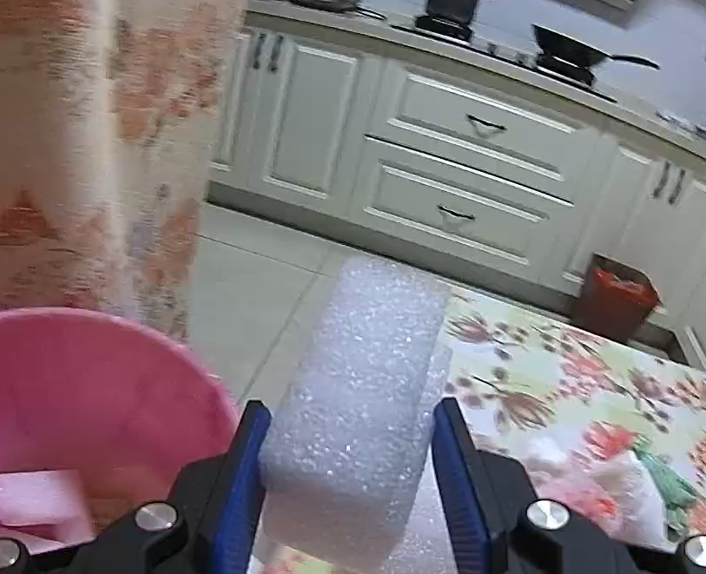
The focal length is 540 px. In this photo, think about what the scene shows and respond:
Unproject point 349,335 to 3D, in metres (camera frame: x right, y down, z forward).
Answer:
(-0.001, 0.012, 0.127)

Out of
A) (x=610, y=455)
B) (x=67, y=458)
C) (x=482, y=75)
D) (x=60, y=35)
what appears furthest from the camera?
(x=482, y=75)

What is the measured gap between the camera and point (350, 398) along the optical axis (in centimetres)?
11.5

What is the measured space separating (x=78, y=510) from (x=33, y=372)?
0.113m

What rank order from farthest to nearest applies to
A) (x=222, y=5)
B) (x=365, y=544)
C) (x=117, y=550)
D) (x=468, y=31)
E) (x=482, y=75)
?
(x=468, y=31) > (x=482, y=75) > (x=222, y=5) > (x=365, y=544) > (x=117, y=550)

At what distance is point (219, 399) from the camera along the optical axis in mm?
294

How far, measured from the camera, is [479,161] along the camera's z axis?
5.588ft

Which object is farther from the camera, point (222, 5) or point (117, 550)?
point (222, 5)

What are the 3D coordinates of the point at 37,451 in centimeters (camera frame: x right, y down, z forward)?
(-24.5, 12.8, 35.0)

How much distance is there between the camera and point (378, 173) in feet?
5.916

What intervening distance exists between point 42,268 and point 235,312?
46.46 inches

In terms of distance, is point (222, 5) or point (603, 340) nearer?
point (222, 5)

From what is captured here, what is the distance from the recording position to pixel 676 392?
21.17 inches

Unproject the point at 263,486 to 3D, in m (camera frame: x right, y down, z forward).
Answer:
(-0.019, 0.042, 0.105)

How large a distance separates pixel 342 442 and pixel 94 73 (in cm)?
32.5

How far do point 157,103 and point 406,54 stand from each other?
51.48 inches

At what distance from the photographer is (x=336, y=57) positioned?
164.2 centimetres

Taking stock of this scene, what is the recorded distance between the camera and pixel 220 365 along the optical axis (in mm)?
1316

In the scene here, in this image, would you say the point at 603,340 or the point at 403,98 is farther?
the point at 403,98

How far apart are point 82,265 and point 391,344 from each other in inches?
12.81

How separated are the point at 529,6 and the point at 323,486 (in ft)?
7.379

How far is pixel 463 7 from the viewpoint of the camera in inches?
66.20

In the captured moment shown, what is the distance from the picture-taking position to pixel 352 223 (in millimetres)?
1911
